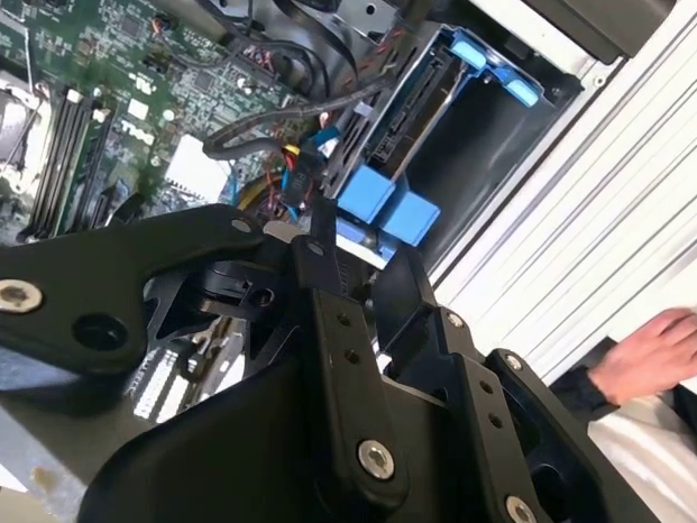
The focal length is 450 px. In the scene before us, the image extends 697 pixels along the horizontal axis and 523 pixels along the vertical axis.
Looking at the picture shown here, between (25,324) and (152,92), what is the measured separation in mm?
326

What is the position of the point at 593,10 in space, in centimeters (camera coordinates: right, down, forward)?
(9.8, -10.0, 17.6)

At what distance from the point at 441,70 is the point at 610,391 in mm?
556

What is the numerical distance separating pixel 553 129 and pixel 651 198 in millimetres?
257

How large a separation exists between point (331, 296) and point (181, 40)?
0.303 metres

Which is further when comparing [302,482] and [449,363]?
[449,363]

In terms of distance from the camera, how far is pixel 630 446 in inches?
26.11

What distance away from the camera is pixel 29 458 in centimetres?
6.4

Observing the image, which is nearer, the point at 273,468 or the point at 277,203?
the point at 273,468

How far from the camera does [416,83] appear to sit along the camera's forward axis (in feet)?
0.699

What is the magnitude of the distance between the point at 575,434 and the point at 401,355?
4.8 cm

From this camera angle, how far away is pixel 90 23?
12.45 inches

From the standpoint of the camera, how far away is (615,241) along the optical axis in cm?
41.4

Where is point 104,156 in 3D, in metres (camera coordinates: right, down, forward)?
(-0.201, -0.087, 0.364)

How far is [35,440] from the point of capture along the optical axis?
6.3 cm

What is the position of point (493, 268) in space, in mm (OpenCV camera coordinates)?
(141, 7, 435)

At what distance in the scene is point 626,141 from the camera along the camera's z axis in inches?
14.46

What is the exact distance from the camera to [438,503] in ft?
0.246

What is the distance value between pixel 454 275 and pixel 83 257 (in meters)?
0.394

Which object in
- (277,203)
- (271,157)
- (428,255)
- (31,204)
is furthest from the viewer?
(31,204)

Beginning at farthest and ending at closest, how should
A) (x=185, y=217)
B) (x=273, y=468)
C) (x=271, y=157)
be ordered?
(x=271, y=157) → (x=185, y=217) → (x=273, y=468)

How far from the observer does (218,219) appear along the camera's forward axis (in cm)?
10.9

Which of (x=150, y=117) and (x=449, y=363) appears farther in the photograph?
(x=150, y=117)
